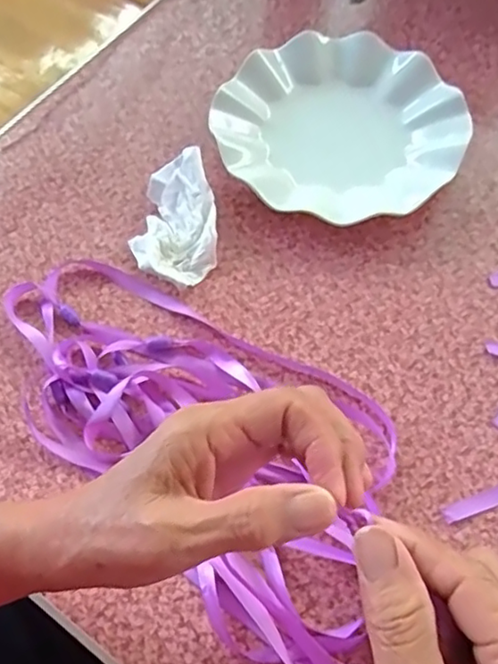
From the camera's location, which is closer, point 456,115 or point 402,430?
point 402,430

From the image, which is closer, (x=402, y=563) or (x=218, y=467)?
(x=402, y=563)

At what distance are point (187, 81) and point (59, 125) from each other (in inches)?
4.44

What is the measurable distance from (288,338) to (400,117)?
0.210m

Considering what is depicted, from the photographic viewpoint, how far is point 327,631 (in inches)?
12.99

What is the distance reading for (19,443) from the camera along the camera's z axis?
1.245ft

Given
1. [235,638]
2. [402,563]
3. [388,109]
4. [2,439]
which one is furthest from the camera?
[388,109]

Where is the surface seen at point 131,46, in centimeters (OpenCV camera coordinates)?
(-10.0, -24.2, 54.2)

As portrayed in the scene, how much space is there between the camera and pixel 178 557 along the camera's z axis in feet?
0.739

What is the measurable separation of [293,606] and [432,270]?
0.801 ft

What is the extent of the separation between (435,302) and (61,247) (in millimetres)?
267

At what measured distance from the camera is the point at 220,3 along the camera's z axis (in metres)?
0.568

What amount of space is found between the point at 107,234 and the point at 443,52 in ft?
1.054

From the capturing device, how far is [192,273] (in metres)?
0.435

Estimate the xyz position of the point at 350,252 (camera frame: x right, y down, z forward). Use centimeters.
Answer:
(7.2, -5.6, 44.8)

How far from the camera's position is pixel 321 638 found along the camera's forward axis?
12.88 inches

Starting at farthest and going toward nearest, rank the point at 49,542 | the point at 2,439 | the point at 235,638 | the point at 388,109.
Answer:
1. the point at 388,109
2. the point at 2,439
3. the point at 235,638
4. the point at 49,542

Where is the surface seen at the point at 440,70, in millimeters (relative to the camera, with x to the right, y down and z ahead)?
(157, -214, 527)

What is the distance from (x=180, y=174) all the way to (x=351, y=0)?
25.6cm

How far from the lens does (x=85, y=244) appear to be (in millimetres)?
449

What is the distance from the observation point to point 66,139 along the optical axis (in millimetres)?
490

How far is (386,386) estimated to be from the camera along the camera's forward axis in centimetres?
40.0

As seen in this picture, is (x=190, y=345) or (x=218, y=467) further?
(x=190, y=345)
